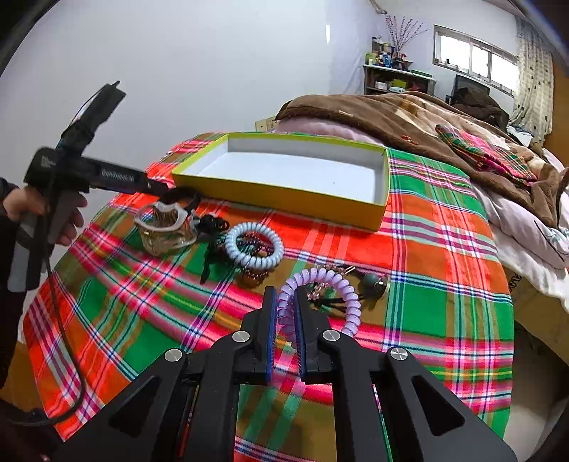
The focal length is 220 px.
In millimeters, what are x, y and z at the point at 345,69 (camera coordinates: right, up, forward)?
(562, 1513, 1469)

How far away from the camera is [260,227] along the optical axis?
0.674ft

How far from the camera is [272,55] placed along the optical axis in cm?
97.5

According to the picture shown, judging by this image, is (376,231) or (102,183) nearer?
(102,183)

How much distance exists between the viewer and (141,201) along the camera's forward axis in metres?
0.28

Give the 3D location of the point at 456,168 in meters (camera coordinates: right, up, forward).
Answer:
(0.329, 0.132, 0.304)

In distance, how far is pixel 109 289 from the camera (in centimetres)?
17.4

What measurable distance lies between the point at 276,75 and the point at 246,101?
0.29 m

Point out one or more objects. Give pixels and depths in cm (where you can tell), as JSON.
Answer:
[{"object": "plaid cloth", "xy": [444, 231], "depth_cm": 19.9}, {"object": "pale blue spiral tie", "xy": [254, 245]}, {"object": "brown blanket", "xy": [391, 110], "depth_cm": 57.2}, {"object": "purple spiral hair tie", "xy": [346, 288]}]

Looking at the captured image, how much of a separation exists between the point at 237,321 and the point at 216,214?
0.14 meters

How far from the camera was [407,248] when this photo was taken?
0.608 ft

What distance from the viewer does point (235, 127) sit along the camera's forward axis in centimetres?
110.6

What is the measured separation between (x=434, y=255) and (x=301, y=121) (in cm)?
50.1

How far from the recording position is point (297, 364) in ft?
0.42

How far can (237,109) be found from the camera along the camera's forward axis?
1.05 m

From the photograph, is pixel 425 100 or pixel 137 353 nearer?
pixel 137 353

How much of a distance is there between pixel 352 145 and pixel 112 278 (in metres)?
0.36

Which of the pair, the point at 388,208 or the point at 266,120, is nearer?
the point at 388,208
